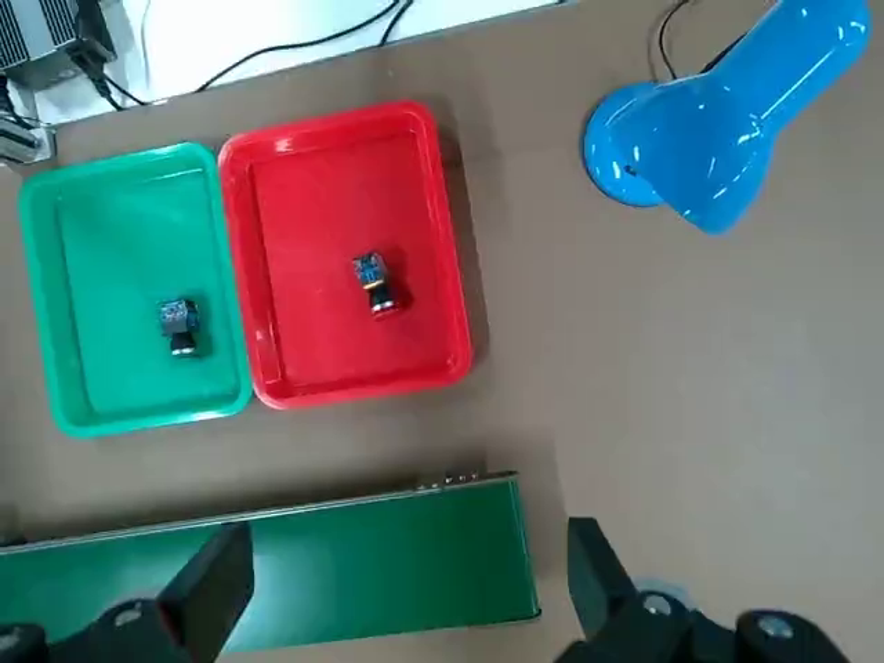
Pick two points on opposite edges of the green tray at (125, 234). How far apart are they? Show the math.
Physical size: about 32.7 cm
Edges: (112, 158), (156, 424)
Apparent size = sqrt((156 - 112)^2 + (424 - 158)^2) = 270 px
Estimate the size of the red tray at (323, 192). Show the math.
Physical size: about 32.8 cm
Edges: (322, 117), (367, 396)
Apparent size = sqrt((367 - 322)^2 + (396 - 117)^2) = 283 px
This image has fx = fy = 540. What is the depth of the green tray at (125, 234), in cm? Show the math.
Distance = focal length * physical size / apparent size = 540 * 32.7 / 270 = 65.4 cm
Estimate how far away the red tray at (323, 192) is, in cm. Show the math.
Distance = focal length * physical size / apparent size = 540 * 32.8 / 283 = 62.6 cm
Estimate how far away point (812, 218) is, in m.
0.604
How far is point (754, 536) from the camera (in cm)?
61.6
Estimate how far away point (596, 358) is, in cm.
62.9
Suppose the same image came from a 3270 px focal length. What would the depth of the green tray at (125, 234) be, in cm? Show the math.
Distance = focal length * physical size / apparent size = 3270 * 32.7 / 270 = 396.0 cm
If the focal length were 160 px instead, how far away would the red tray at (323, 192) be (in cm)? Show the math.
Distance = focal length * physical size / apparent size = 160 * 32.8 / 283 = 18.5 cm
